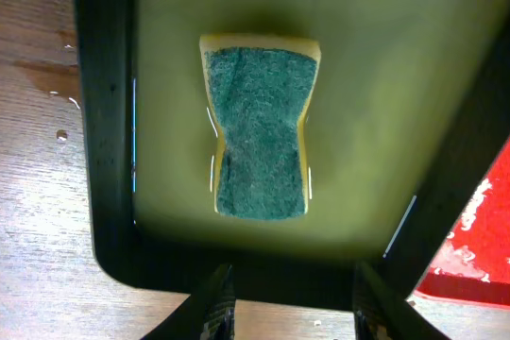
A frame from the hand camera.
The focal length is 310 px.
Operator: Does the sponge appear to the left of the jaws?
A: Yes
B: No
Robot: A
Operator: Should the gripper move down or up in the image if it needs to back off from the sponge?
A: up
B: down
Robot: B
